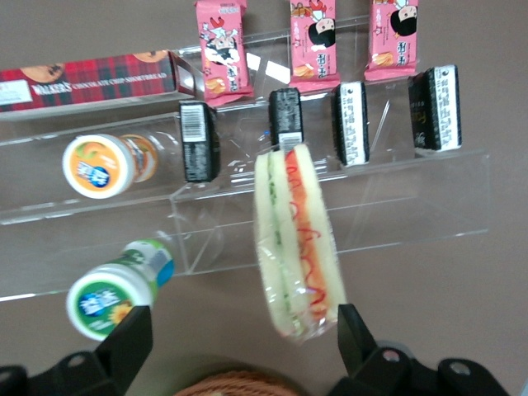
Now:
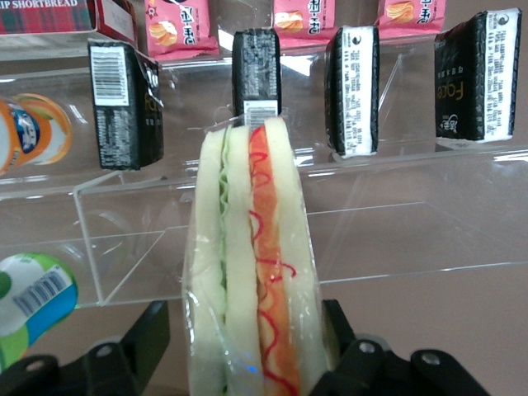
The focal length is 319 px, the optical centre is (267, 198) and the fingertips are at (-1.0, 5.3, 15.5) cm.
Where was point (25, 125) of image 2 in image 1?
[138, 157]
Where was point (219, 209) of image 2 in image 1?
[271, 202]
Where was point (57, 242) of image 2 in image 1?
[157, 232]
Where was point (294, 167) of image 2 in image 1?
[315, 174]
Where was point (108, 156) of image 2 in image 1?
[192, 174]
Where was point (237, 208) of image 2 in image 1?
[282, 201]
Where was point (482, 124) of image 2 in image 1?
[439, 139]
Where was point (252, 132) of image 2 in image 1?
[286, 154]
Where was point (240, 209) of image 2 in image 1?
[284, 202]
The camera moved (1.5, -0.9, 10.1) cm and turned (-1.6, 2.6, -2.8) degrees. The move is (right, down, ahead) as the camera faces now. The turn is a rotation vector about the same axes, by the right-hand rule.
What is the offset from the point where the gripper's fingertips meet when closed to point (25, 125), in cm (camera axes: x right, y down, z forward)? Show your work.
In image 1: (138, 157)
Lens distortion: small
Corrected for the turn = (138, 157) rotated by (1.6, -2.6, 2.8) degrees = (123, 140)
Parallax in x = 123 − 25 = 98 px
Pixels from centre = 123 − 267 = -144 px
Depth = (focal length × move right − pixels from centre × move ahead) ÷ parallax = (319 × 1.5 − (-144) × 10.1) ÷ 98 = (478.5 − (-1454.4)) ÷ 98 = 1932.9 ÷ 98 = 19.7 cm
Right of the camera ≈ -15.2 cm
Down from the camera ≈ -4.6 cm
Offset = (right, down, depth) − fingertips = (-15.2, -4.6, 19.7) − (-1.0, 5.3, 15.5) = (-14.2, -9.9, 4.2) cm
Between the fingers? no
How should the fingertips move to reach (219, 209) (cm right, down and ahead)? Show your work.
In image 1: (271, 202)
Lens distortion: small
Corrected for the turn = (271, 202) rotated by (1.6, -2.6, 2.8) degrees = (257, 193)
Parallax in x = 257 − 219 = 38 px
Pixels from centre = 257 − 267 = -10 px
Depth = (focal length × move right − pixels from centre × move ahead) ÷ parallax = (319 × 1.5 − (-10) × 10.1) ÷ 38 = (478.5 − (-101)) ÷ 38 = 579.5 ÷ 38 = 15.2 cm
Right of the camera = (x − centre x) × depth ÷ focal length = (219 − 267) × 15.2 ÷ 319 = -2.3 cm
Down from the camera = (y − centre y) × depth ÷ focal length = (209 − 198) × 15.2 ÷ 319 = 0.5 cm
Offset = (right, down, depth) − fingertips = (-2.3, 0.5, 15.2) − (-1.0, 5.3, 15.5) = (-1.3, -4.8, -0.3) cm
Between the fingers? no
